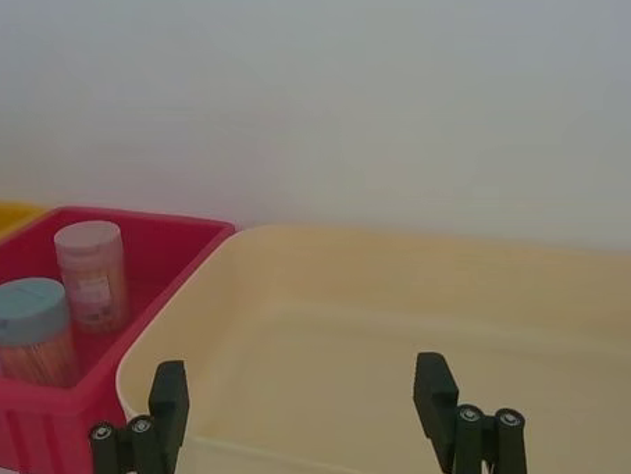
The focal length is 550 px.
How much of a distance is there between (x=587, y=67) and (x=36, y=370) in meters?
0.406

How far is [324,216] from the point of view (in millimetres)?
465

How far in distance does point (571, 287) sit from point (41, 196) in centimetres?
47.7

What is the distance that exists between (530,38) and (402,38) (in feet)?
0.278

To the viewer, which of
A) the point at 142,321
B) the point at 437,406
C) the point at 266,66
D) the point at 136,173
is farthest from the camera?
the point at 136,173

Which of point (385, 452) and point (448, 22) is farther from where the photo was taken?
point (448, 22)

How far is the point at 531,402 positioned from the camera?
0.380 m

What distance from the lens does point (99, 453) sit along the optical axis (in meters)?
0.134

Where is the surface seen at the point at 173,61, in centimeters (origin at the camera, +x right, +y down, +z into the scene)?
(-11.6, -14.3, 44.2)

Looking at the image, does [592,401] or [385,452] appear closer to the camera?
[385,452]

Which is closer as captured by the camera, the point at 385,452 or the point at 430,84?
the point at 385,452

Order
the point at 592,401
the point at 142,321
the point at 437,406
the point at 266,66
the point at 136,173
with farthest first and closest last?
the point at 136,173
the point at 266,66
the point at 592,401
the point at 142,321
the point at 437,406

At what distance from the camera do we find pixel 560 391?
0.390m

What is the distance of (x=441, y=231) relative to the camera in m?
0.442

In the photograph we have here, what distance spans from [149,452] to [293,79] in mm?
342

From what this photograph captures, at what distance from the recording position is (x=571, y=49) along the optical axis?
37.6cm

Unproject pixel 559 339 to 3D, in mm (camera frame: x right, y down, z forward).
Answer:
(189, 80, 433)

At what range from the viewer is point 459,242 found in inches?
16.96

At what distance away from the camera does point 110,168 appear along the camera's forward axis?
1.612 feet

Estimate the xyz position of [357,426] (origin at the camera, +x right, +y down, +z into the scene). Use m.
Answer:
(0.028, 0.126, 0.361)

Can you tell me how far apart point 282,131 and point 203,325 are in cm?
17.0

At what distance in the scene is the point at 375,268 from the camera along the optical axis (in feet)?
1.482
